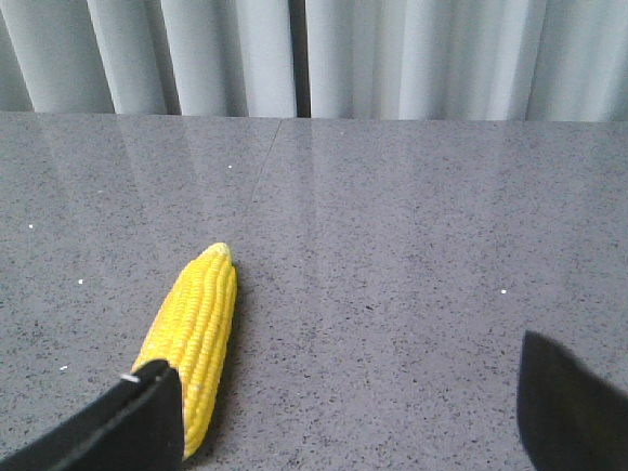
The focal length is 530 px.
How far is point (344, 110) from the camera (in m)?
0.709
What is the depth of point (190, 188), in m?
0.548
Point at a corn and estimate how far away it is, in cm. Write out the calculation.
Location: (188, 332)
Edge pixels: (146, 337), (224, 355)
Apparent span = sqrt((224 - 146)^2 + (355 - 337)^2) = 80 px
Actual span: about 4.7 cm
Depth = focal length * actual span / apparent span = 530 * 4.7 / 80 = 31.1 cm
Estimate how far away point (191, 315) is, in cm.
32.9
